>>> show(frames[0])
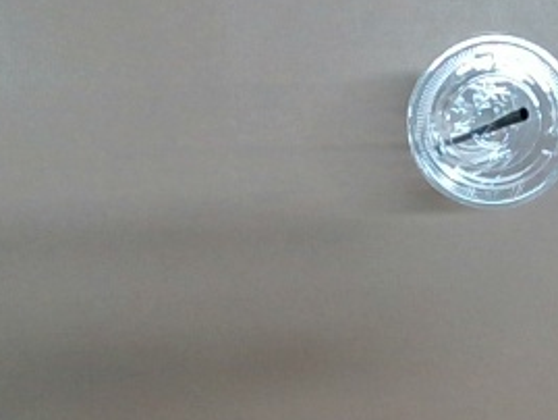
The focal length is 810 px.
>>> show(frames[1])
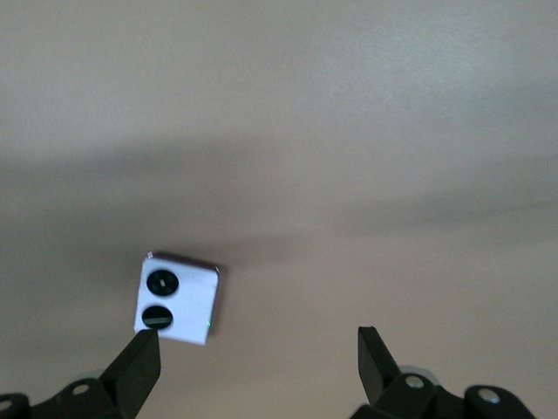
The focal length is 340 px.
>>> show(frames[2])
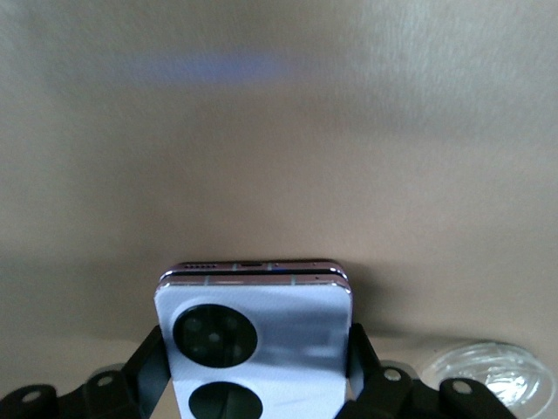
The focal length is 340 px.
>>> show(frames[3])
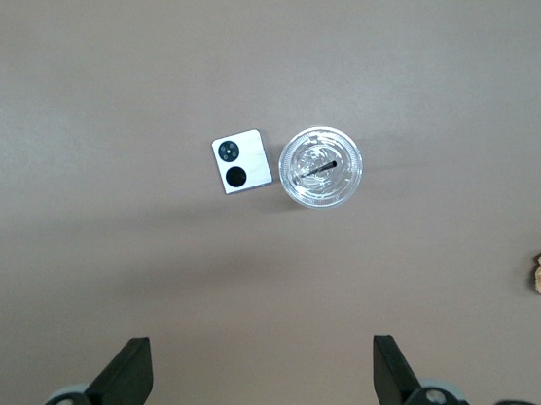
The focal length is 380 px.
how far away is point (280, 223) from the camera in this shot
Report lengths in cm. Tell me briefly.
The estimated depth of point (280, 223) from the camera is 59.6 cm.
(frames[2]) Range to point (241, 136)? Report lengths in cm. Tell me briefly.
Along the camera's viewing axis, point (241, 136) is 11.0 cm out.
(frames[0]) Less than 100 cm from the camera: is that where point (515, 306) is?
yes
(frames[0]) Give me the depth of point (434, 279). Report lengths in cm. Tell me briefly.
Point (434, 279) is at a depth of 60.5 cm.
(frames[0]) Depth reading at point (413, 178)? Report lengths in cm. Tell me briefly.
Point (413, 178) is at a depth of 59.9 cm.
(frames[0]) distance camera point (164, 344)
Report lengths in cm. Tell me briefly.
The depth of point (164, 344) is 64.7 cm.
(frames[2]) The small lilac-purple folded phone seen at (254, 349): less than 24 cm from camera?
yes
